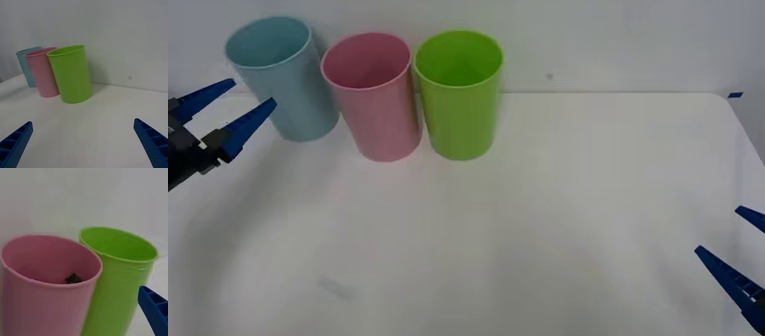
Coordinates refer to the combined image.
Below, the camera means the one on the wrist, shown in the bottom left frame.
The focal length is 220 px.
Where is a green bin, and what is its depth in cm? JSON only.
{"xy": [116, 290], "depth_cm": 40.7}
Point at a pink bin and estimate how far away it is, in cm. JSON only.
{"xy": [43, 311], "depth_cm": 29.6}
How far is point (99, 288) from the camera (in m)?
0.412
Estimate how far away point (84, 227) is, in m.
0.576
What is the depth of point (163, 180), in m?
0.694
